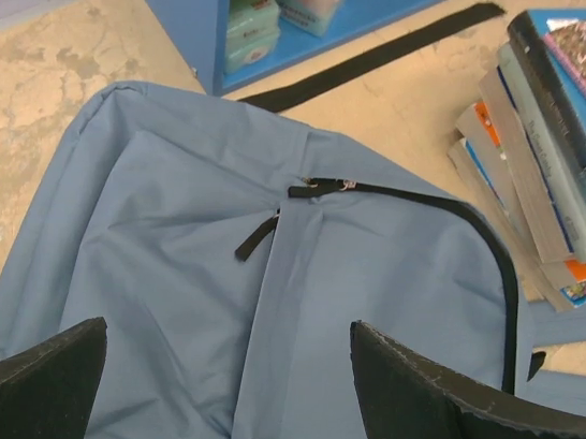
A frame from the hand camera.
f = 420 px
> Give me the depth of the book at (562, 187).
35.2cm.
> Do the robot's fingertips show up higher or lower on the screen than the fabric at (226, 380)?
Higher.
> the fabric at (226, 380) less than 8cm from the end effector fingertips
No.
